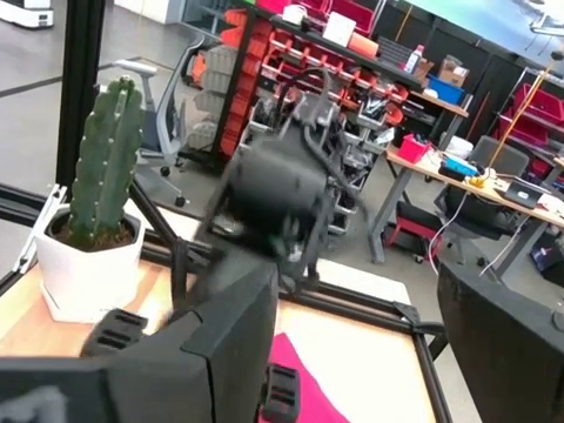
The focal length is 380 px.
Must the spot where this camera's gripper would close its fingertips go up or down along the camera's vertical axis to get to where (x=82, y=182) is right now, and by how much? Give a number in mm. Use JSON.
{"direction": "up", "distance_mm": 57}

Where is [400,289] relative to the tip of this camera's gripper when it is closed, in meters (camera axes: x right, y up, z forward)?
(0.271, -0.174, 0.805)

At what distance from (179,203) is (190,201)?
11.0cm

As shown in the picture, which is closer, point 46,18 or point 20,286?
point 20,286

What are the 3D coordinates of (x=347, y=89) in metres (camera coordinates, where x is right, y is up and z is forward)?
(0.375, 0.693, 2.140)

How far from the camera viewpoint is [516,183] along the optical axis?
228.6cm

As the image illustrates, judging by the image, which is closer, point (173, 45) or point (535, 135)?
point (535, 135)

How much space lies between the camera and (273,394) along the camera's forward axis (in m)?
0.329

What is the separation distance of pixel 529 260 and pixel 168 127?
350.9cm

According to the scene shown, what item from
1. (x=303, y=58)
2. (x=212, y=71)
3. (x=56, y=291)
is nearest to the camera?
(x=56, y=291)

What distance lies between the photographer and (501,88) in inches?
177.34

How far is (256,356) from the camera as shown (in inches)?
3.29

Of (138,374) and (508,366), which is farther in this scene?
(508,366)

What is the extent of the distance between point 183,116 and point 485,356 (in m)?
2.574

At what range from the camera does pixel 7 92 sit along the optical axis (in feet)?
9.889

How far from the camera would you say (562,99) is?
443.5 cm

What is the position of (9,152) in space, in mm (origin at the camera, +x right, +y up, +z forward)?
(-1587, 348, 2384)

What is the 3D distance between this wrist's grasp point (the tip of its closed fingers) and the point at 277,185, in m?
0.159

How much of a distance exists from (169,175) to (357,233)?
55.84 inches

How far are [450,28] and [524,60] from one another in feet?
3.645

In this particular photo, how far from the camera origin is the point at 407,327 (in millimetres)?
792

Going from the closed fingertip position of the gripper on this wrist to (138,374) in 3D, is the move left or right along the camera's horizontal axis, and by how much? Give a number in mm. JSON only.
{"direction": "left", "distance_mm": 37}

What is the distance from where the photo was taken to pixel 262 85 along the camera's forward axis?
2310 mm

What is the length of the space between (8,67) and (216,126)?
1.988m

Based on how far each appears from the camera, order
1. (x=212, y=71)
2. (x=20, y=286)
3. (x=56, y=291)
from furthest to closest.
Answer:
1. (x=212, y=71)
2. (x=20, y=286)
3. (x=56, y=291)

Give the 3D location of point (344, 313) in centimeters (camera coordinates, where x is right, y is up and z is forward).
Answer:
(13.2, -21.2, 78.2)

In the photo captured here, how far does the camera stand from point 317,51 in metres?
2.074
